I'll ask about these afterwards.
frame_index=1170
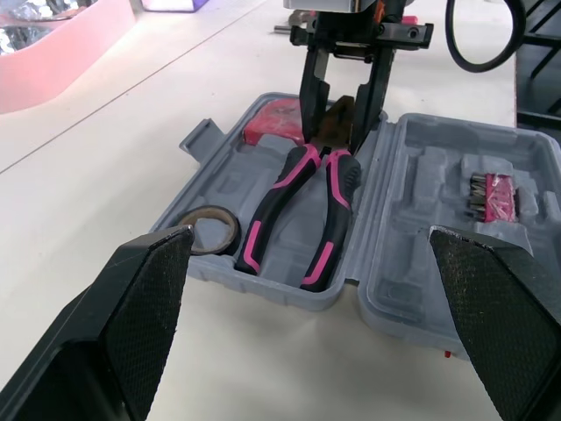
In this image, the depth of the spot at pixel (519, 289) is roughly 2.5 in.
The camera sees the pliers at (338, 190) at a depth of 8.5 in.
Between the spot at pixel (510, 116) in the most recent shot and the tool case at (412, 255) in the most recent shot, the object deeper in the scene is the spot at pixel (510, 116) in the most recent shot.
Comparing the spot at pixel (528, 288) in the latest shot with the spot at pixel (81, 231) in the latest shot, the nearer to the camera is the spot at pixel (528, 288) in the latest shot.
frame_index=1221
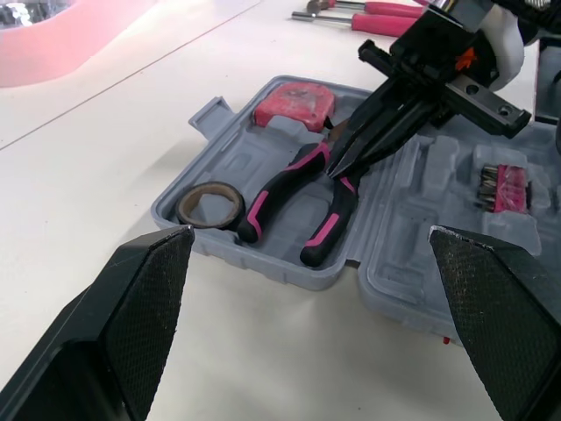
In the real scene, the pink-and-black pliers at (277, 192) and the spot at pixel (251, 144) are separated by 2.7 in, point to point.
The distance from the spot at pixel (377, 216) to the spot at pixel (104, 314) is 6.8 in.
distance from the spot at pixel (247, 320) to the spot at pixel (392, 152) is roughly 5.1 in
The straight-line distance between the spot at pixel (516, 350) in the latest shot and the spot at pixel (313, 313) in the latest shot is 4.7 in.
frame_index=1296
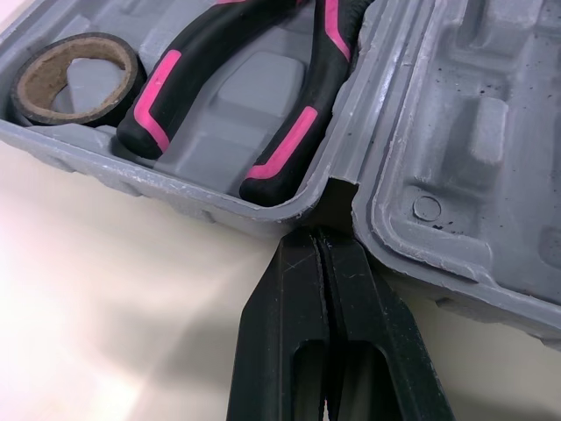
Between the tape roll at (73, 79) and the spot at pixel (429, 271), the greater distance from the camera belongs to the tape roll at (73, 79).
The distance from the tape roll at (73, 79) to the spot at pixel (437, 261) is 4.9 in.
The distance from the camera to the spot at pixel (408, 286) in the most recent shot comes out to 3.0 in.
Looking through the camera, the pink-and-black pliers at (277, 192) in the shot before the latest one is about 8.6 in away.
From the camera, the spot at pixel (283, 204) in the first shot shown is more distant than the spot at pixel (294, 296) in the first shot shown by 1.7 in.
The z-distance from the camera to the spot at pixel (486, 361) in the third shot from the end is 2.9 in.
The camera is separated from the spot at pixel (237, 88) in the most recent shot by 4.4 in.
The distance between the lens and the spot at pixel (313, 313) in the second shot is 7.0 in.
